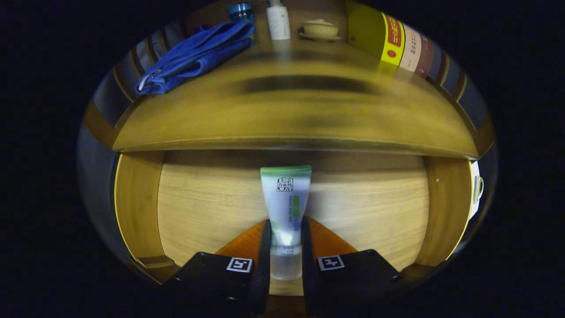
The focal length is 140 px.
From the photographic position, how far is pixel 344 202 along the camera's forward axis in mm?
167

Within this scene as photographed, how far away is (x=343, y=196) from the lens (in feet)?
0.559

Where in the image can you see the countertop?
(291, 115)

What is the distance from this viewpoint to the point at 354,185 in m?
0.174

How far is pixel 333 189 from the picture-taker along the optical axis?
175 mm

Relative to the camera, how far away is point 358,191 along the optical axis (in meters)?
0.171

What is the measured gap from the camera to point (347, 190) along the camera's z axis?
17.3 centimetres

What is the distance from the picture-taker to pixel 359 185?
0.174 metres

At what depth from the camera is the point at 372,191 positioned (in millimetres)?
169
